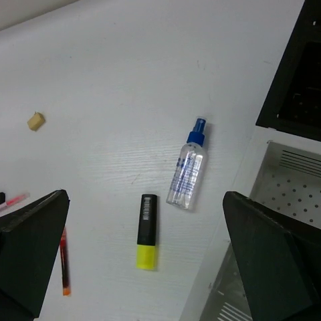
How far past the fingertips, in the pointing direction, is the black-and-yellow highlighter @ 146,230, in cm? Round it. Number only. 9
